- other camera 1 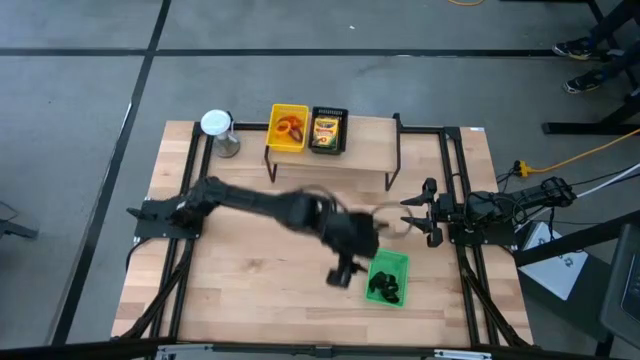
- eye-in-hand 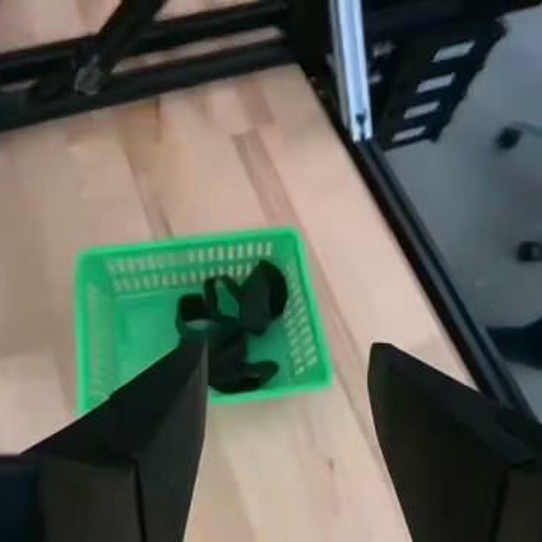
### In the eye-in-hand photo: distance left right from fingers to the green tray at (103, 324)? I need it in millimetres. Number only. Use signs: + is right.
-116

